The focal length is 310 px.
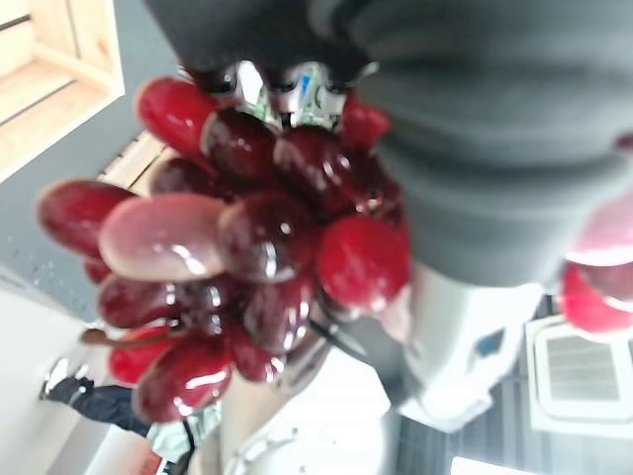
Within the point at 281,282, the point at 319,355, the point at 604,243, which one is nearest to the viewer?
the point at 604,243

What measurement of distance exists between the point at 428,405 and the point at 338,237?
0.275 feet

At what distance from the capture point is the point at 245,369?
11.7 cm

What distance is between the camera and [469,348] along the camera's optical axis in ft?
0.284

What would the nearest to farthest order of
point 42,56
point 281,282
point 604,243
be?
point 604,243
point 281,282
point 42,56

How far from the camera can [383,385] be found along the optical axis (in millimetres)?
141

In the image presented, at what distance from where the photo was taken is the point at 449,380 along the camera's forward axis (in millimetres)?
103

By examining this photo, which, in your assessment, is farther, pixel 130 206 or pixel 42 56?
pixel 42 56

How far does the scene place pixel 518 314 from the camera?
0.075 metres

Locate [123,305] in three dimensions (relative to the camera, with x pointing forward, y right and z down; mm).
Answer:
(108, -69, 17)

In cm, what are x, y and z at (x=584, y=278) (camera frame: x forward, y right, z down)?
(9.1, 7.6, 0.6)

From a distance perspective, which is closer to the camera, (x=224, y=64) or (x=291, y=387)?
(x=224, y=64)

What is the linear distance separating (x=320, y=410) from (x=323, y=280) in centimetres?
12.9

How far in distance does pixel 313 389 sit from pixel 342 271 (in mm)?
118

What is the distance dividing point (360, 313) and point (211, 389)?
0.062 meters

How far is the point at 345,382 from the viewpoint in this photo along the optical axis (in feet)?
0.612

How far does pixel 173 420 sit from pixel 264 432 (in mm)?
104

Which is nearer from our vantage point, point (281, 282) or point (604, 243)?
point (604, 243)

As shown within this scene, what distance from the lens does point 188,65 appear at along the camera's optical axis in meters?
0.081

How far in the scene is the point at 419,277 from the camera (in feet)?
0.247

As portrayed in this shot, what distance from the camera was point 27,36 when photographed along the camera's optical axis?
0.418 meters

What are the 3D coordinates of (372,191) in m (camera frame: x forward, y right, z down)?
(0.101, 0.016, -0.021)

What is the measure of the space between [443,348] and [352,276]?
3.2 centimetres
